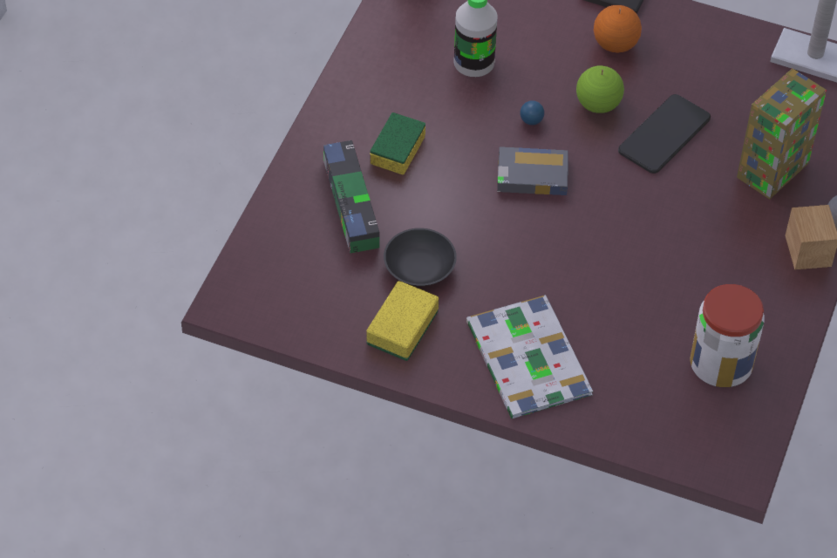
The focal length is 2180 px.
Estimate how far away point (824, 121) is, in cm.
336.7
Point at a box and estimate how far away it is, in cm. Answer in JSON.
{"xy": [351, 196], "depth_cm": 321.0}
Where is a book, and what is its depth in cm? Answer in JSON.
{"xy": [528, 357], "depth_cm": 307.6}
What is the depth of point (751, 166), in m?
3.251
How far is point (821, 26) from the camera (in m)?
3.369
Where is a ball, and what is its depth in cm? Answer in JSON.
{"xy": [532, 112], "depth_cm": 332.4}
